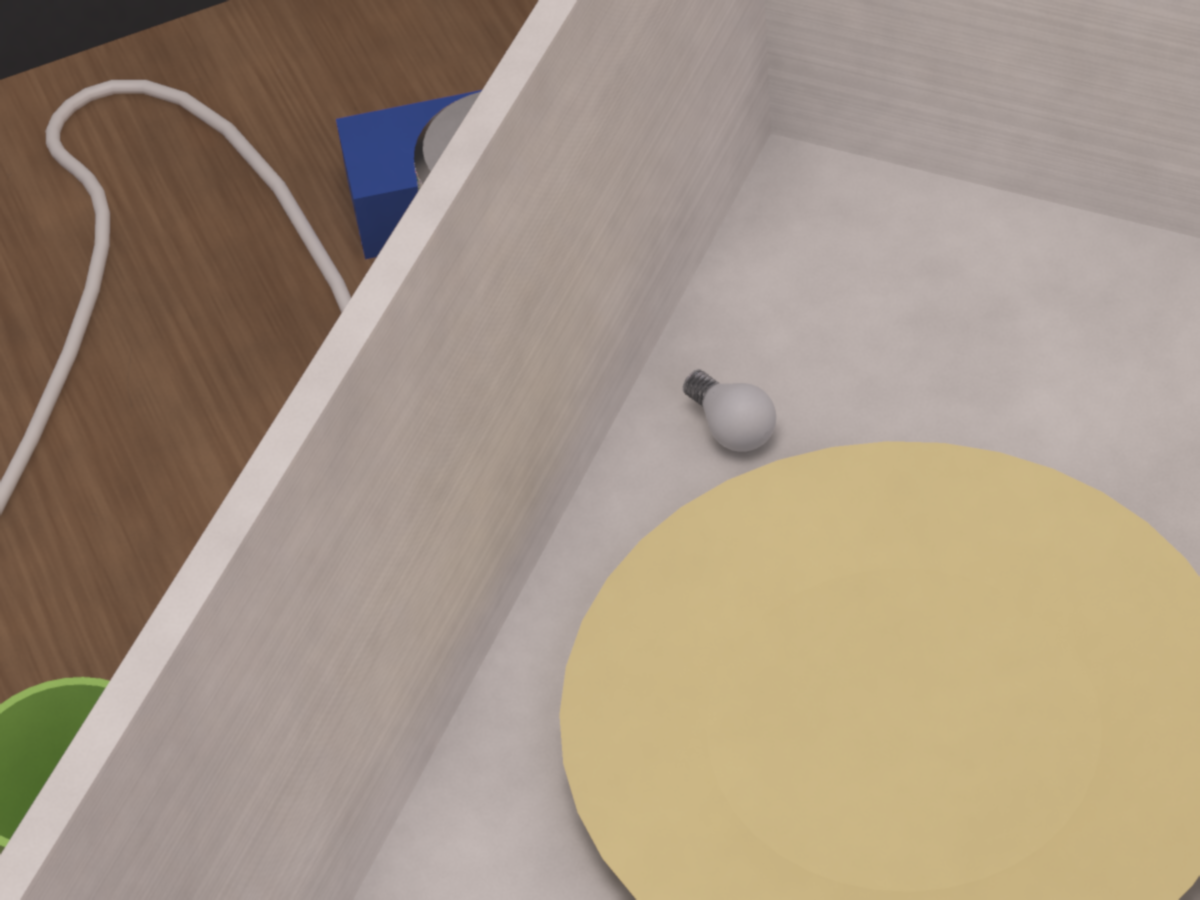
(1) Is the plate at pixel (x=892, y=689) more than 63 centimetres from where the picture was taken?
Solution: Yes.
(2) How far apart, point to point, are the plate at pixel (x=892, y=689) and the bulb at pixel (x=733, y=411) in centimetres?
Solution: 13.3
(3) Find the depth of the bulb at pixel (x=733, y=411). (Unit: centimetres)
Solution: 123.3
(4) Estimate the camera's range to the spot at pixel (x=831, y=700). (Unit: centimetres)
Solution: 116.7
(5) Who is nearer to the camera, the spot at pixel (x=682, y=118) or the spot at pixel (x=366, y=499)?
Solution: spot at pixel (x=366, y=499)
